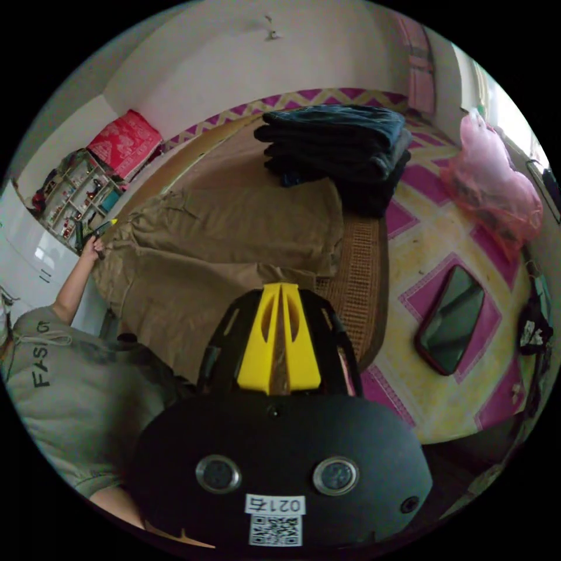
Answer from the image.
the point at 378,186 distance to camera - 24.2 centimeters.
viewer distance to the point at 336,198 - 30.1 centimeters.
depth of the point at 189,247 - 39.0 centimeters.
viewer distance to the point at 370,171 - 21.2 centimeters.
